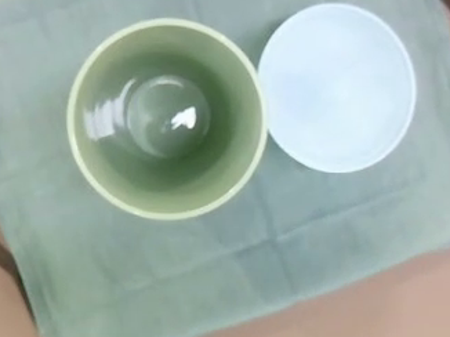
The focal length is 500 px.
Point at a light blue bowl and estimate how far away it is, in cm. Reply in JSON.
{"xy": [338, 80], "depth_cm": 32.1}
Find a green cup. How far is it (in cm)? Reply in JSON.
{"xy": [166, 115], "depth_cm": 36.8}
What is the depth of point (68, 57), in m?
0.357
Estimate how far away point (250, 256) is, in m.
0.383
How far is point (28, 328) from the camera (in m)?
0.398
